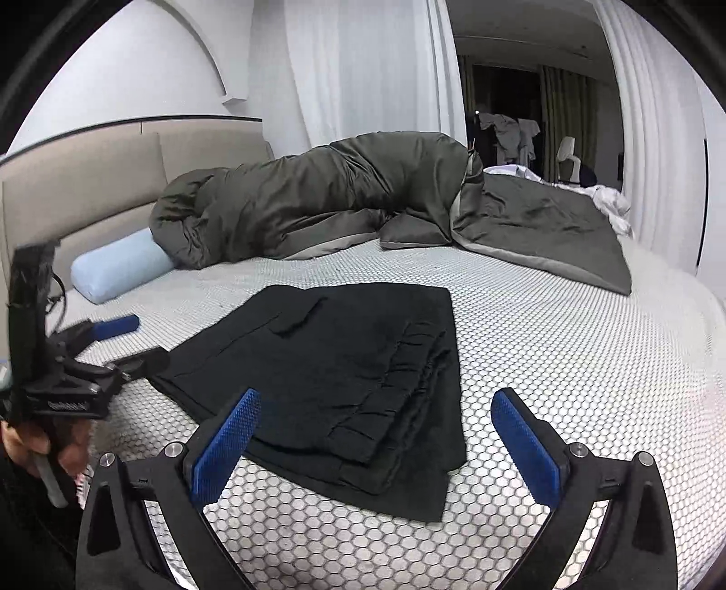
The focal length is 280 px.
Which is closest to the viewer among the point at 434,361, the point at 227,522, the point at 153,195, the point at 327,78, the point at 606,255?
the point at 227,522

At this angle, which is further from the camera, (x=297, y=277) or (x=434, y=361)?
(x=297, y=277)

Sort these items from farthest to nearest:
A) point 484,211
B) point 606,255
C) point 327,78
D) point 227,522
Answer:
1. point 327,78
2. point 484,211
3. point 606,255
4. point 227,522

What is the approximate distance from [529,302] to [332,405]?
0.29 meters

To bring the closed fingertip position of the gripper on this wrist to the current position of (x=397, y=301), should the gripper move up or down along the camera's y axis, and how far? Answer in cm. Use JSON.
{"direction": "up", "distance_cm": 4.5}

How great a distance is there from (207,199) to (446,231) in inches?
25.70

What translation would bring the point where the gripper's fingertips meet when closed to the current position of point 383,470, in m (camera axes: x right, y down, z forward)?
(0.006, 0.059, 0.015)

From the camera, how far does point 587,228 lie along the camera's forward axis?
0.56 m

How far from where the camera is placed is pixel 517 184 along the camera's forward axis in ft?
2.30

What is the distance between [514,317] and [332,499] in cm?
27.7

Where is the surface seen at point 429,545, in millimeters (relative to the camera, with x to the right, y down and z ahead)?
(30, 124, 105)

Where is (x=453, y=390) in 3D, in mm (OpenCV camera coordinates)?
(64, 65, 207)

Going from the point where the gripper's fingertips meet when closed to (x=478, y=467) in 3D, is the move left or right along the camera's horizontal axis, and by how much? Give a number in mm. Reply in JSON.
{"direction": "right", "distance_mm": 67}

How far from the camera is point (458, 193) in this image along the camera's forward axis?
628 mm

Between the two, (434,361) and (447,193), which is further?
(447,193)

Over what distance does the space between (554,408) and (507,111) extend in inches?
176.87

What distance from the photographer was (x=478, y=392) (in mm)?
209

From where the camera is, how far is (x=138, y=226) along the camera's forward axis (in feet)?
2.31

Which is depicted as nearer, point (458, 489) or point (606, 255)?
point (458, 489)

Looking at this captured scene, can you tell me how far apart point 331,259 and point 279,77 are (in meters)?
1.97

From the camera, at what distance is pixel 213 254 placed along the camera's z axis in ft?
2.18

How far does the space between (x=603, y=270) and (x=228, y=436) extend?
552mm

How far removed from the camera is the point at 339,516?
0.410 ft

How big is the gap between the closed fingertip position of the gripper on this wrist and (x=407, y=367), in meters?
0.10

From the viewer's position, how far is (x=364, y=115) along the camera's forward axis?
163.2cm

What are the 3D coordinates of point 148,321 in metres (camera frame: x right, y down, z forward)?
(-0.389, 0.024, 0.375)

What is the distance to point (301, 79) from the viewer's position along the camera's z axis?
148.4 cm
